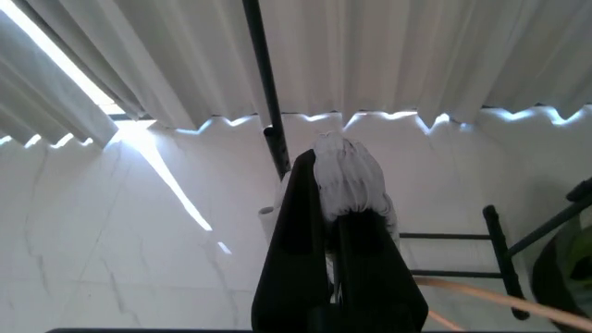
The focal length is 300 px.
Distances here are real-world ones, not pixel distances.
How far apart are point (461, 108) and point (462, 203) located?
18.05 inches

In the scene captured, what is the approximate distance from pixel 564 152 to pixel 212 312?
1.673 m

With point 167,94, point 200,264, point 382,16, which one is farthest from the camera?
point 167,94

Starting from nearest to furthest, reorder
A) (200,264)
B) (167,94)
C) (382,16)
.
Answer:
1. (382,16)
2. (200,264)
3. (167,94)

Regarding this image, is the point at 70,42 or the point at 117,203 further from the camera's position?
the point at 117,203

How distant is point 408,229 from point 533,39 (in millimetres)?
868

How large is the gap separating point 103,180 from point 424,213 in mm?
1577

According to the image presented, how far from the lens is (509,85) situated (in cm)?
133.7

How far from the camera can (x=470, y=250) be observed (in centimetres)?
116.3

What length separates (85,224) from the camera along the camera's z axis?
1433 mm

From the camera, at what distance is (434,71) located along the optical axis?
1270 millimetres

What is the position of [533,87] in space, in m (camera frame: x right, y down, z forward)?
(1.037, -0.354, 1.306)

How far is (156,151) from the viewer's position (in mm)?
1613

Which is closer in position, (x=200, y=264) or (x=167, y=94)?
(x=200, y=264)

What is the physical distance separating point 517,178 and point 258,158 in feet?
3.862

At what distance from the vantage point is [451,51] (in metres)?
1.163

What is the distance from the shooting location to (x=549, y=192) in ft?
4.124

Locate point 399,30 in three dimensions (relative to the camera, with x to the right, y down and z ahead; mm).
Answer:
(396, -530, 1146)

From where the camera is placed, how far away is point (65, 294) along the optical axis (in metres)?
1.257

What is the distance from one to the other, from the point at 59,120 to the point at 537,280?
222.4cm

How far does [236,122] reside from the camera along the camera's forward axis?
1661 millimetres

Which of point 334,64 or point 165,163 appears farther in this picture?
point 165,163

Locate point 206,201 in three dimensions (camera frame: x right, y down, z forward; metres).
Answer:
(-0.421, 0.156, 1.423)
